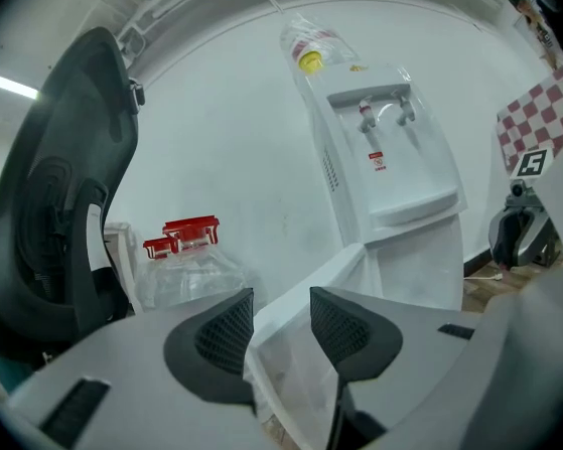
Query: Range to the point at (321, 253)?
Result: Approximately 59.2cm
Query: is the camera less than 100cm away from the point at (272, 96)
Result: Yes
Query: Depth reading at the point at (330, 236)?
Result: Approximately 58.0cm
Query: Who's closer to the camera, the point at (372, 147) or the point at (243, 89)?
Result: The point at (372, 147)
Query: Which is farther out, the point at (295, 227) or the point at (365, 181)?
Result: The point at (295, 227)
